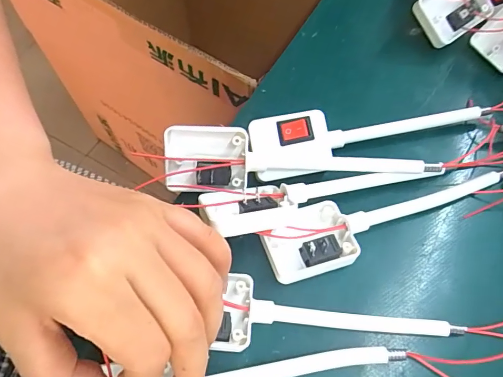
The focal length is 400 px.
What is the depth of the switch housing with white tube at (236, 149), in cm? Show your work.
Edges: (165, 161), (439, 163)
True span ≈ 15.8 cm
Span in pixels = √((439 - 165)² + (163 - 161)²) = 274 px
Depth = focal length × true span / span in pixels = 400 × 15.8 / 274 = 23.1 cm
